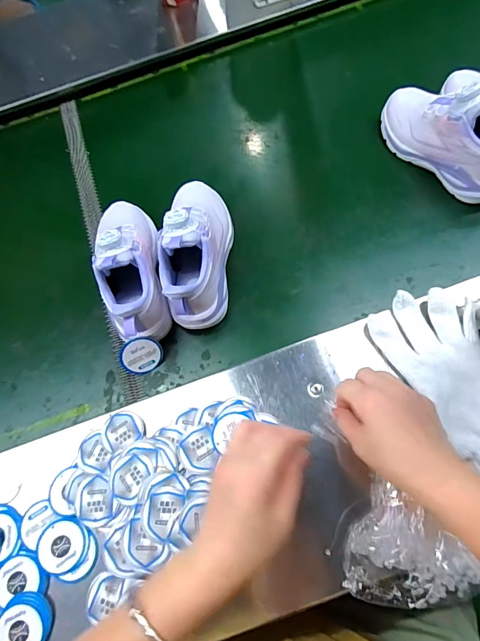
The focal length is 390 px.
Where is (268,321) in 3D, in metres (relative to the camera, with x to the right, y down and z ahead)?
(0.036, 0.002, 0.489)

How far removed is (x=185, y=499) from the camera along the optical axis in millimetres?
385

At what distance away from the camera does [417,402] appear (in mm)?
330

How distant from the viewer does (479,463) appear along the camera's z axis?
35.7 centimetres

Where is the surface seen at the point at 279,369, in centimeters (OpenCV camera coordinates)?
(4.4, 5.5, 43.8)

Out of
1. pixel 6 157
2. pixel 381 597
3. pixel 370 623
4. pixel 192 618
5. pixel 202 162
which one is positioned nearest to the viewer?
pixel 192 618

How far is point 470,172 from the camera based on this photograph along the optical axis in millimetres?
485

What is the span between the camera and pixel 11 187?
0.882 metres

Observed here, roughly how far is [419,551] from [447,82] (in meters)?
0.593

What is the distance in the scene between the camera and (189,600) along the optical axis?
0.270 meters

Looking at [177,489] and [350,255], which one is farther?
[350,255]

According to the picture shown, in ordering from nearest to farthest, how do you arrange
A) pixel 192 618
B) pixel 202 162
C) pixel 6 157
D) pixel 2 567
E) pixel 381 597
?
pixel 192 618 → pixel 381 597 → pixel 2 567 → pixel 202 162 → pixel 6 157

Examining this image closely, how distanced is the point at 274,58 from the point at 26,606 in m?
0.803

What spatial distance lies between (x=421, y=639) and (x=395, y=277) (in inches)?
16.30

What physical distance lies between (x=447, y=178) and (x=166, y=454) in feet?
1.613

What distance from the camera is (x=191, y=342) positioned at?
48.8 cm

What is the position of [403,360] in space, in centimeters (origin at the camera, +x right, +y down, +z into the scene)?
(17.5, 4.3, 41.8)

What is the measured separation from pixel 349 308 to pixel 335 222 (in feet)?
0.408

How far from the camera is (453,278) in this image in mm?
474

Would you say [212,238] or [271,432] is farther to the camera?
[212,238]

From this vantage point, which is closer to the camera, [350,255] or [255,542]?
[255,542]

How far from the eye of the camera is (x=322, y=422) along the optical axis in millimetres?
407

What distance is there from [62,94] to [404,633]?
0.917 metres
